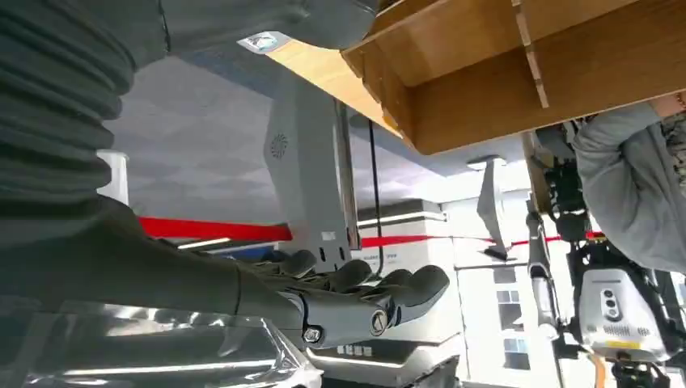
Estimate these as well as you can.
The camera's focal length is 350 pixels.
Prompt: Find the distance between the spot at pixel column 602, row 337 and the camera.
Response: The camera sees the spot at pixel column 602, row 337 at a depth of 1.50 metres.

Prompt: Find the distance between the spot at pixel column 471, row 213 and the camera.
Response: The camera sees the spot at pixel column 471, row 213 at a depth of 5.63 metres.

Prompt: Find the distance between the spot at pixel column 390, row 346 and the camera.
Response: The camera sees the spot at pixel column 390, row 346 at a depth of 5.31 metres.

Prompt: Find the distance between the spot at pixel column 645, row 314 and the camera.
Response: The camera sees the spot at pixel column 645, row 314 at a depth of 1.43 metres.

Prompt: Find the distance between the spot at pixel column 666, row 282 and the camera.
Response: The camera sees the spot at pixel column 666, row 282 at a depth of 1.48 metres.

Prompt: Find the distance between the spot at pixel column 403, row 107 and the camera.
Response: The camera sees the spot at pixel column 403, row 107 at a depth of 0.28 metres.

